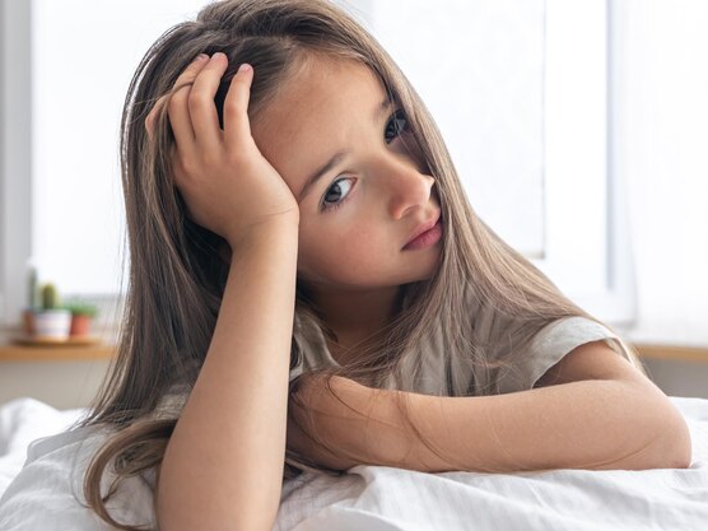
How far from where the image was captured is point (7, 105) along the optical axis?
7.88 feet

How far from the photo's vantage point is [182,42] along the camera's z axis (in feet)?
3.50

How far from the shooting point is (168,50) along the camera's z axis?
107 centimetres

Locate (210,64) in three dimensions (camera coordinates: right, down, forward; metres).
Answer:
(-0.15, -0.20, 1.00)

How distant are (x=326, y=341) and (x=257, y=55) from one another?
0.33 m

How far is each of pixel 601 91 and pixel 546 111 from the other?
156mm

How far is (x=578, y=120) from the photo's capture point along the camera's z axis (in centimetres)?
267

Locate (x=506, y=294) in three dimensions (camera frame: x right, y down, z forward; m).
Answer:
(0.16, 0.03, 1.01)

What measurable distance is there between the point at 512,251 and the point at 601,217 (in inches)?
63.9

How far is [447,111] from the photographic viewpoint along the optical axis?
105 inches

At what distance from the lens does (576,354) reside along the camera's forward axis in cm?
90

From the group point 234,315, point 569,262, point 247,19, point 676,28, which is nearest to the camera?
point 234,315

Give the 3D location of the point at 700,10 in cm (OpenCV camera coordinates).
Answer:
(74, -55, 211)

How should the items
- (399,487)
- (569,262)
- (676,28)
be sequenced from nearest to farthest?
(399,487) < (676,28) < (569,262)

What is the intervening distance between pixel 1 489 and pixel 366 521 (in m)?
0.49

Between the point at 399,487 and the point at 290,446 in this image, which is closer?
the point at 399,487

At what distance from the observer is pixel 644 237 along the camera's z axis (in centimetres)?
233

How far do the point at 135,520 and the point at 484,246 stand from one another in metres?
0.46

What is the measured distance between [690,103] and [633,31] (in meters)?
0.30

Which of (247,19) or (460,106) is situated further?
(460,106)

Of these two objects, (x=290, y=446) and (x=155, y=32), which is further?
(x=155, y=32)

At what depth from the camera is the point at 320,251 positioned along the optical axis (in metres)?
1.00

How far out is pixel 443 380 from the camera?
1.05 meters
